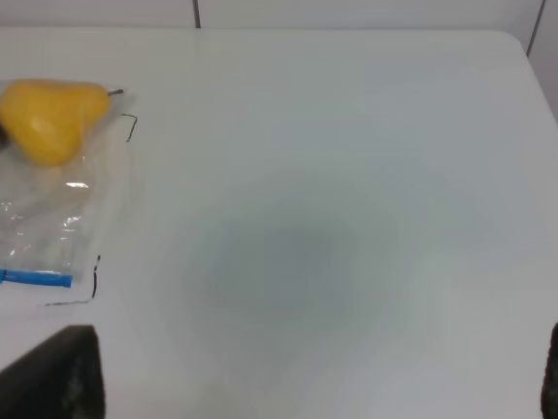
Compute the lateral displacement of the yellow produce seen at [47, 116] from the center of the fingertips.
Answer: Left 21.3 cm.
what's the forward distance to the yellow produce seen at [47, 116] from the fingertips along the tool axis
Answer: 38.6 cm.
